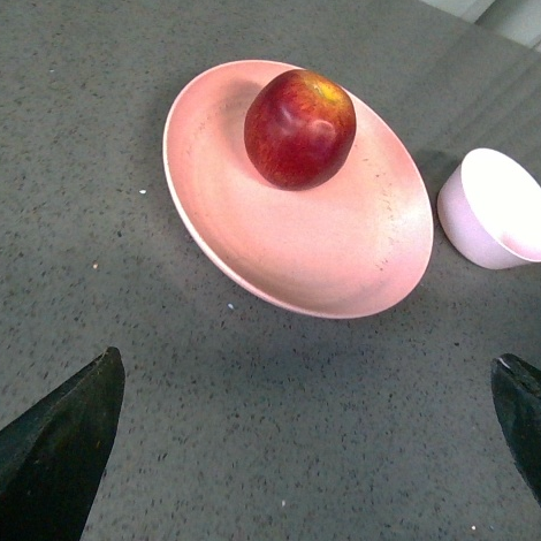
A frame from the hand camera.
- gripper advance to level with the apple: 0.23m.
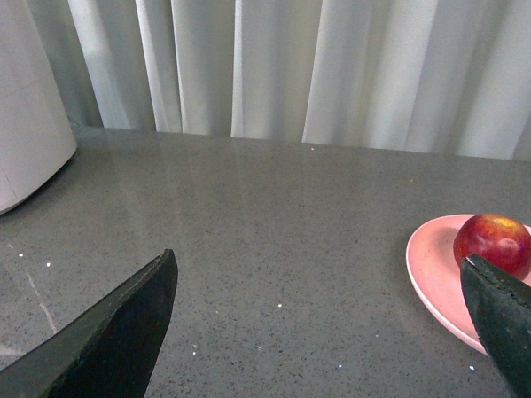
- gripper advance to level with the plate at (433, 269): 0.24m.
